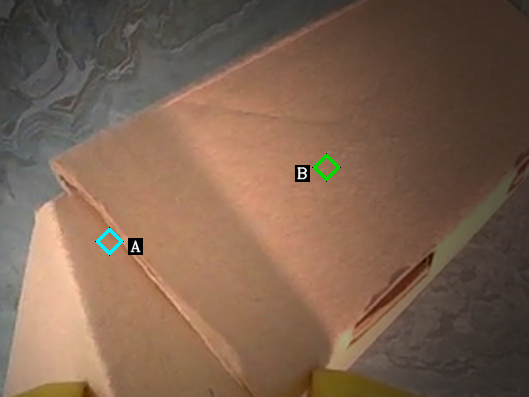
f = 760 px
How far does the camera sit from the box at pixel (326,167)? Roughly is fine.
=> 11cm
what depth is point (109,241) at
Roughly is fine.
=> 9cm
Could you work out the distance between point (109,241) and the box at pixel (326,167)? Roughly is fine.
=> 3cm
